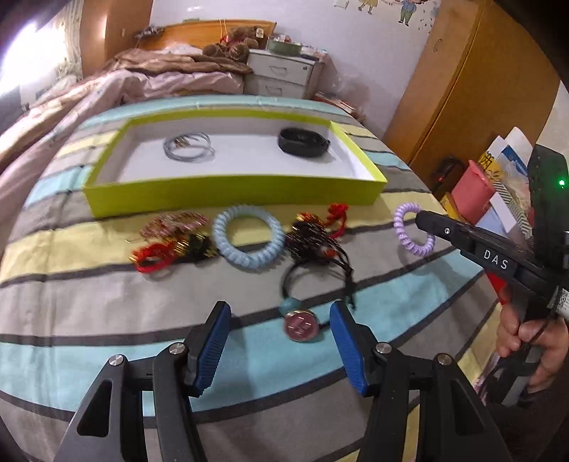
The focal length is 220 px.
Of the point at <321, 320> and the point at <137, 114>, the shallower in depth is the point at <321, 320>.
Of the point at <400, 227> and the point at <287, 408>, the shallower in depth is the point at <287, 408>.
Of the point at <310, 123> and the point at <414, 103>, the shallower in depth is the point at <310, 123>.
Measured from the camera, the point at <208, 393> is 9.3 centimeters away.
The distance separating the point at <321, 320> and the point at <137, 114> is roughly 40.7 centimeters.
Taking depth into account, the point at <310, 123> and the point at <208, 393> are 32.3 centimeters apart.
